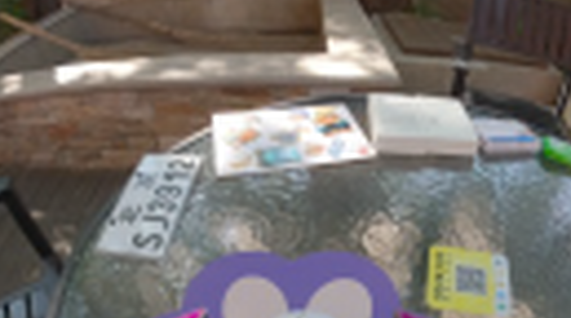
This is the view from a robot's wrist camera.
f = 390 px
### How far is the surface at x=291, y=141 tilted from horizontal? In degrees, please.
1°

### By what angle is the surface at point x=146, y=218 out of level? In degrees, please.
1°

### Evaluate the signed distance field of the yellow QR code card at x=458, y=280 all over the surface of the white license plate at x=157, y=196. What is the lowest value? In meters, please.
0.263 metres

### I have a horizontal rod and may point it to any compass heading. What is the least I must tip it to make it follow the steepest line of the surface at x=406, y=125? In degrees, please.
2°

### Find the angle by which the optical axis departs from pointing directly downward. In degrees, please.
53°

